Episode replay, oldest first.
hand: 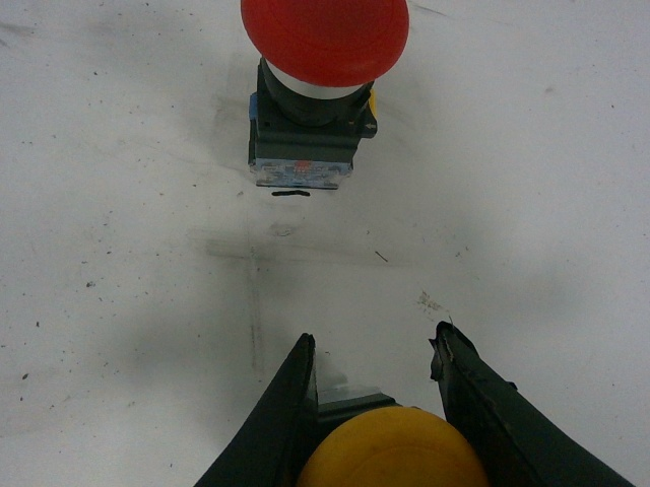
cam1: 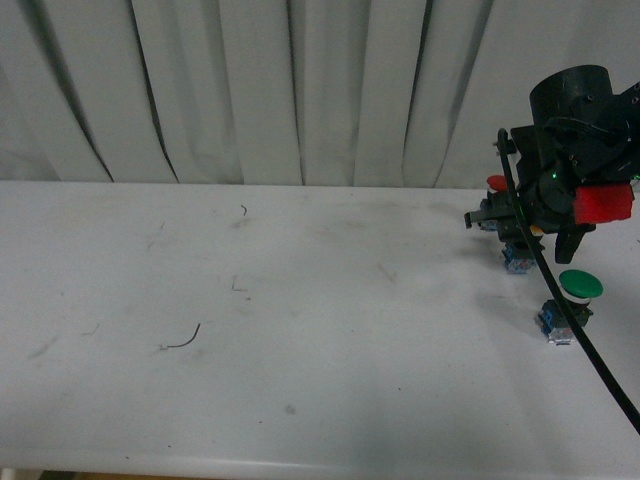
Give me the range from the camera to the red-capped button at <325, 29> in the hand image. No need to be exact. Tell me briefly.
9 centimetres, roughly.
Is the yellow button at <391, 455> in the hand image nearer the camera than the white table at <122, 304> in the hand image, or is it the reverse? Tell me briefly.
Pretty sure it's the yellow button.
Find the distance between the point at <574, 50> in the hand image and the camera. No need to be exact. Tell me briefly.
About 20 centimetres from the camera.
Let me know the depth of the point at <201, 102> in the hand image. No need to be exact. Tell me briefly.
Roughly 16 centimetres.
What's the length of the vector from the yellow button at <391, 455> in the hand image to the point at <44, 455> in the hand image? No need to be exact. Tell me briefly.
That's roughly 12 centimetres.
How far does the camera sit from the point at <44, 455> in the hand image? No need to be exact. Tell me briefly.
13 centimetres or so.
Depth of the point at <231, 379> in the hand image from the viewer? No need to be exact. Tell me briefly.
Around 14 centimetres.
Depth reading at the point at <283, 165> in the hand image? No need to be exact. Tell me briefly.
About 14 centimetres from the camera.
